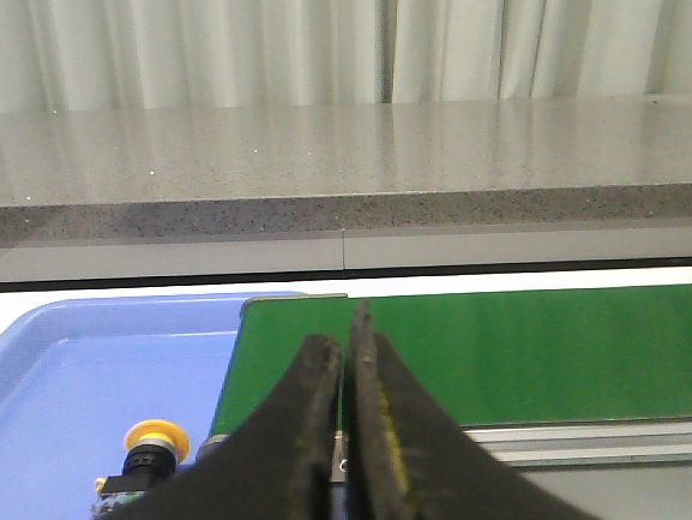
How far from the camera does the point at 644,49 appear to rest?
1089 mm

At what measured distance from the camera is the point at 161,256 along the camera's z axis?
0.62m

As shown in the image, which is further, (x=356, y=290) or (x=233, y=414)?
(x=356, y=290)

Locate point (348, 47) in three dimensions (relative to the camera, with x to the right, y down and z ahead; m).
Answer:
(0.004, -0.393, 1.075)

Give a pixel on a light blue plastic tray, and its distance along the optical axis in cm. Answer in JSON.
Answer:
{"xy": [44, 395], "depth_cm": 45.8}

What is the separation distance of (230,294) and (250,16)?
708mm

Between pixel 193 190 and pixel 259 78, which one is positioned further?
pixel 259 78

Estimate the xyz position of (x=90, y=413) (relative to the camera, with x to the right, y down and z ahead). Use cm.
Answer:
(-18.5, 11.1, 43.5)

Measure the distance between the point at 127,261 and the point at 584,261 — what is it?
48.3 cm

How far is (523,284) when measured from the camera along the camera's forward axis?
0.60 meters

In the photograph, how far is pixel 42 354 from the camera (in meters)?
0.51

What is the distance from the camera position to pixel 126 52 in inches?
42.75

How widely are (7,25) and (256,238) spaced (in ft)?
2.62

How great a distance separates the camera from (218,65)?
43.12 inches

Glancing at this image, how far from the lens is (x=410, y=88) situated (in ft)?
3.64

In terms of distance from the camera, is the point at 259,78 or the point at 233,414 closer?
the point at 233,414

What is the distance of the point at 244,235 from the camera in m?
0.61

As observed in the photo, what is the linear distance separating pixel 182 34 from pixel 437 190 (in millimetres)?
707
